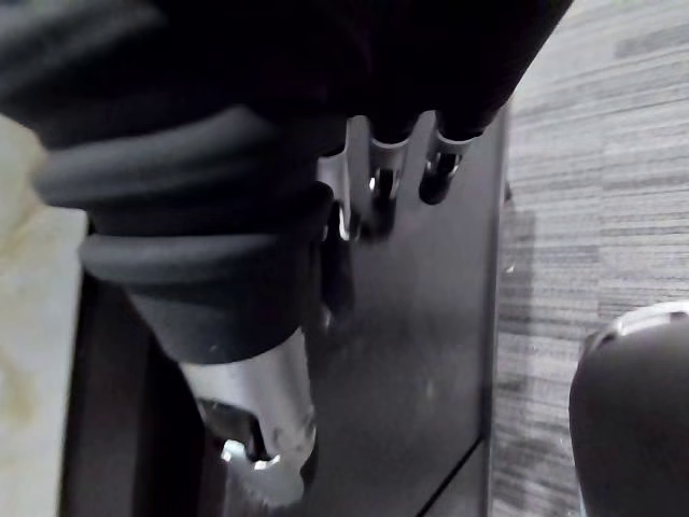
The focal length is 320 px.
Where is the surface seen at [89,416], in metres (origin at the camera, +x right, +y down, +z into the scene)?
(-0.057, 0.034, 0.075)

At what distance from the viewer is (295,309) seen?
6.6 centimetres

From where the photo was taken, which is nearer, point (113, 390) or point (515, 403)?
point (113, 390)

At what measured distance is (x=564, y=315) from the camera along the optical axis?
0.572 m

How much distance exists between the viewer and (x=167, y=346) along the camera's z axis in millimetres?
60

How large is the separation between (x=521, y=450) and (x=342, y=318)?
627 millimetres

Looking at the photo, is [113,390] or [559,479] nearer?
[113,390]

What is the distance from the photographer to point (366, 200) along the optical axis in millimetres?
169

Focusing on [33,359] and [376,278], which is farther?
[376,278]

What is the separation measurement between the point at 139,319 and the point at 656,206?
71.8cm

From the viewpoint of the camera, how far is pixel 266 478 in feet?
0.248

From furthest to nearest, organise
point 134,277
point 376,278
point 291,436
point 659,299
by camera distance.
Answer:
point 659,299
point 376,278
point 291,436
point 134,277

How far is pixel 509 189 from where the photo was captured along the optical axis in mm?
643

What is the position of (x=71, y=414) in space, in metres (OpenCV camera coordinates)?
(-0.059, 0.032, 0.072)

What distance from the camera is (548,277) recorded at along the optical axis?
1.942ft

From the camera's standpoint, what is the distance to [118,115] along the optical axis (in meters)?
0.043

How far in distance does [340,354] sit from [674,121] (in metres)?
0.702

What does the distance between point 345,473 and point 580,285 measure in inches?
22.98

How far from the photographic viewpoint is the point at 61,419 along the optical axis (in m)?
0.071

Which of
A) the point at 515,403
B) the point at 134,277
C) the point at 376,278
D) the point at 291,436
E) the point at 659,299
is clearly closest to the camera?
the point at 134,277

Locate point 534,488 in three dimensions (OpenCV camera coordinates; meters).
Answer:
(0.356, 0.390, 0.573)

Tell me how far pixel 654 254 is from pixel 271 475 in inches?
26.87

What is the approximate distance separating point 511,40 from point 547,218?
0.642m
